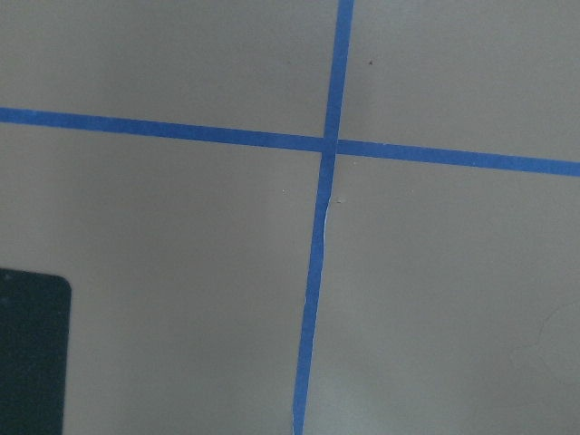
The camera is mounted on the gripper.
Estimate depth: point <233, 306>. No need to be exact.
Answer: Around 31 cm
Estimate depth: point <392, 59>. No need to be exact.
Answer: Around 28 cm
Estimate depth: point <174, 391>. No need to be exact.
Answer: Around 32 cm
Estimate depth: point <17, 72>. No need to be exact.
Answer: Around 28 cm
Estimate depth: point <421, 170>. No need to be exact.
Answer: Around 29 cm
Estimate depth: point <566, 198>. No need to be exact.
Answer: Around 30 cm
